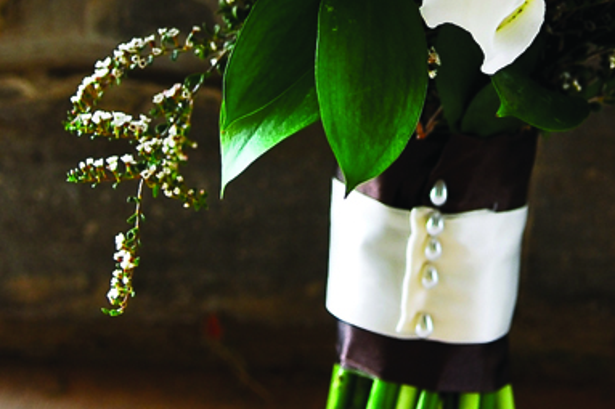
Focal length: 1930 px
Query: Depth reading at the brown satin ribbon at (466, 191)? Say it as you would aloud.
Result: Fifty-nine centimetres.
